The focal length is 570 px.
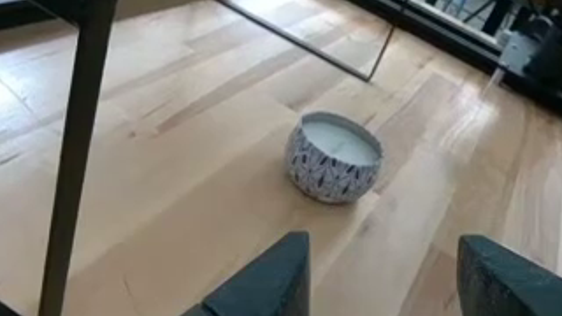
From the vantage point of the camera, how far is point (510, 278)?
8.1 cm

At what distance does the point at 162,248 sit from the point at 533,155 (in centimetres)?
40.2

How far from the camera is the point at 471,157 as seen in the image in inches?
19.27

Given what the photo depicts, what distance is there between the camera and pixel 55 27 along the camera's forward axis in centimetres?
42.8

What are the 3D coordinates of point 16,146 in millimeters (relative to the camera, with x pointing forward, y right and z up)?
(313, -138, 6)

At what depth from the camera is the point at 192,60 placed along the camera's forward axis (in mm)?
462

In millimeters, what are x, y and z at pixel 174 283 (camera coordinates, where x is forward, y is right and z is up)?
(270, -49, -59)

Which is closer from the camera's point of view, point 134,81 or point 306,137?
point 306,137

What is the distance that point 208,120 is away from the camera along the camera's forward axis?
0.396 m

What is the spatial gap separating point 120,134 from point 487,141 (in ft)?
1.129

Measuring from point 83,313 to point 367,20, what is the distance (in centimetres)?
56.1

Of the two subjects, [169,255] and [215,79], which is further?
[215,79]

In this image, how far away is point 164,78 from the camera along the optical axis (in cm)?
42.3

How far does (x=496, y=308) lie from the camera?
0.271 ft

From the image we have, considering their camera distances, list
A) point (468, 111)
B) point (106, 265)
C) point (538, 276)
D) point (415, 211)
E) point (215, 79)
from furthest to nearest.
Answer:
point (468, 111) → point (215, 79) → point (415, 211) → point (106, 265) → point (538, 276)

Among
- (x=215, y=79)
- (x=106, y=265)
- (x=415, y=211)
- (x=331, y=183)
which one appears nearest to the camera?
(x=106, y=265)

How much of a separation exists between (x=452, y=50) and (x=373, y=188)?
404mm

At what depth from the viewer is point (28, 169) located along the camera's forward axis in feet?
0.989

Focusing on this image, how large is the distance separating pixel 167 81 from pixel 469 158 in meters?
0.263

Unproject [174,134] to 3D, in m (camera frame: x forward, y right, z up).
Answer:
(0.370, -0.066, 0.015)

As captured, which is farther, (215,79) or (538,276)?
(215,79)

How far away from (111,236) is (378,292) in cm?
14.3

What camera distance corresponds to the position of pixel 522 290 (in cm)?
7.7
